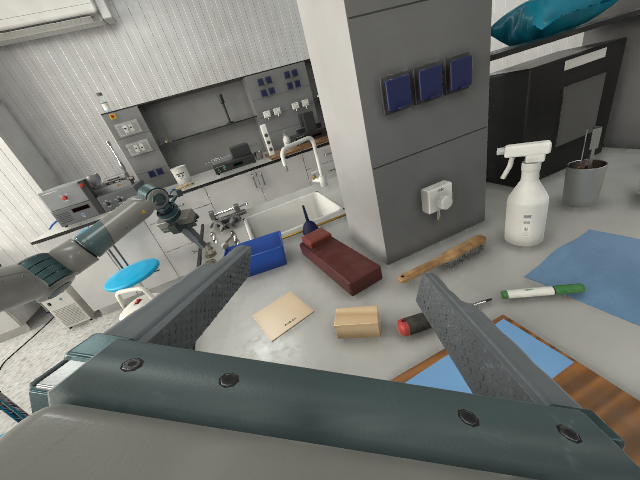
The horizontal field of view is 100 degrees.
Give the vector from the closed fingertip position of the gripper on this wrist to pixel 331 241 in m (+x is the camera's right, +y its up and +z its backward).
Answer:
(0.025, 0.021, -0.643)

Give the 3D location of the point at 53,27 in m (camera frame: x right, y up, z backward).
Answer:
(-2.359, 1.881, -2.399)

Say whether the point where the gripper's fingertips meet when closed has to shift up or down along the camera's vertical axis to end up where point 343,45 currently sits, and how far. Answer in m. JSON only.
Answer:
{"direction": "up", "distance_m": 0.406}

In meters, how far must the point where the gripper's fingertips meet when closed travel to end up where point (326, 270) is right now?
0.553

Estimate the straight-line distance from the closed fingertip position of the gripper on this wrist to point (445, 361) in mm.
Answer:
371

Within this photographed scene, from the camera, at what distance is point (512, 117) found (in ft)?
2.790

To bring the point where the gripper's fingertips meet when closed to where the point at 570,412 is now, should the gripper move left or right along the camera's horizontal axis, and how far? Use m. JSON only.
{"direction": "right", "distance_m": 0.055}

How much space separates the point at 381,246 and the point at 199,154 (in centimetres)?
298.6

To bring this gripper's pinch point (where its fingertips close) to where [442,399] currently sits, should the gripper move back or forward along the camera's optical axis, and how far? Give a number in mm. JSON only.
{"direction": "back", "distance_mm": 137}

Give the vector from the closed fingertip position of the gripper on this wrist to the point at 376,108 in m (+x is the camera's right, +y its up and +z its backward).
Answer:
(0.108, 0.302, -0.362)

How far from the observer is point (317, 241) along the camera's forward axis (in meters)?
0.832

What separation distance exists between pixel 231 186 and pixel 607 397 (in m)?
2.681

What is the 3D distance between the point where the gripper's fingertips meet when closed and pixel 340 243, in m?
0.620

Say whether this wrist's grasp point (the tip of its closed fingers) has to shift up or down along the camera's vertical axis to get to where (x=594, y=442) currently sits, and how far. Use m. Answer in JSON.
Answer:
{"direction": "down", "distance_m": 0.021}

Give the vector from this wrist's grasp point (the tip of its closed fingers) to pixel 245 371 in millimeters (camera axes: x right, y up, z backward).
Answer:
(-30, -8, 137)

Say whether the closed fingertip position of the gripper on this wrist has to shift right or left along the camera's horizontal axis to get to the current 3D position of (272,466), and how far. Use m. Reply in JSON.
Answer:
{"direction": "left", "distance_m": 0.019}

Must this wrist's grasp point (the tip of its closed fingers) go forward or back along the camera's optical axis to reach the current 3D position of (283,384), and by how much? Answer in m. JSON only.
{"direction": "back", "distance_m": 0.139}

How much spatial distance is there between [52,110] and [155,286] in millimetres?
2034

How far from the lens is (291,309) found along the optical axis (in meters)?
0.683

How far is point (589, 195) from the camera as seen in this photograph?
0.723 metres
